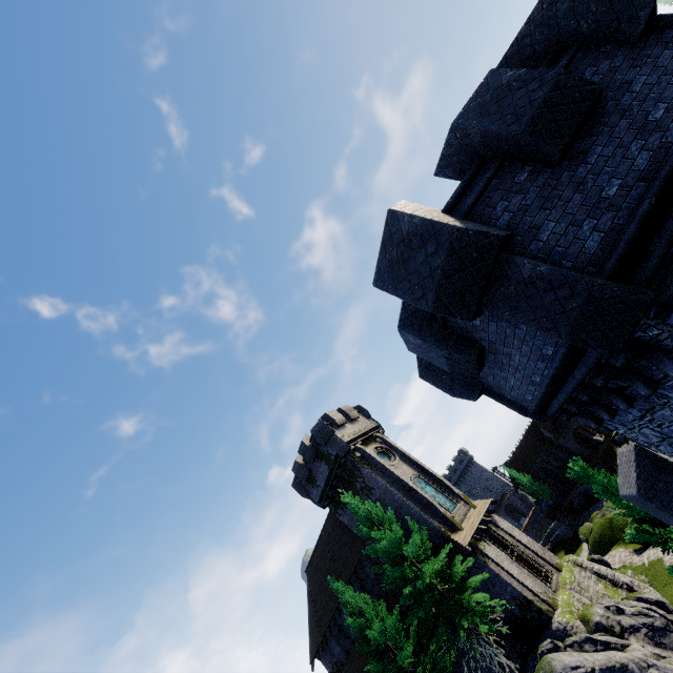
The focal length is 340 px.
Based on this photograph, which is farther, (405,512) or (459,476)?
(459,476)

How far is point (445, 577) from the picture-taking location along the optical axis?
18.5 metres

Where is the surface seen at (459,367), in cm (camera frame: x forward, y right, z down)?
(767, 279, 71)

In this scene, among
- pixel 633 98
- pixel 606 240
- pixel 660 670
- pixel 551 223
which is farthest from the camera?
pixel 660 670

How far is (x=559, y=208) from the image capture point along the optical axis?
489 cm

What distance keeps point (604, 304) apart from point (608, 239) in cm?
94

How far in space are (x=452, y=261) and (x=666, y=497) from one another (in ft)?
28.9

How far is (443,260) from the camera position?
5.04 meters

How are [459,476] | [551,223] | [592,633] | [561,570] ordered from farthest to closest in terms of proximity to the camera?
[459,476] > [561,570] > [592,633] > [551,223]

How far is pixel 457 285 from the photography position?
5.11m

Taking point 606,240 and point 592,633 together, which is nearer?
point 606,240

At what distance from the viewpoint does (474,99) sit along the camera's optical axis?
571 cm

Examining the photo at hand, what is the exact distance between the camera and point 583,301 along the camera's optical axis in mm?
4332

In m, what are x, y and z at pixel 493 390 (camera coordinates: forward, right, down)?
(9.14, 4.27, 1.47)

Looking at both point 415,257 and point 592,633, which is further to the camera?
point 592,633

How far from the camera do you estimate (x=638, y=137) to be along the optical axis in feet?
16.0

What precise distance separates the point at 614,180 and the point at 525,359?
3023 millimetres

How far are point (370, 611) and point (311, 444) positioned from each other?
1276cm

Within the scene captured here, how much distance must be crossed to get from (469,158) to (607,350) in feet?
12.9

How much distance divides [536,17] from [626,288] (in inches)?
228

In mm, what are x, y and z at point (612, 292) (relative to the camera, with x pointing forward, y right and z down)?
(4156, 3409, -539)

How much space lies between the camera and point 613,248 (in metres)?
4.39

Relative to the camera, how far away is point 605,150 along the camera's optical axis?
500 centimetres
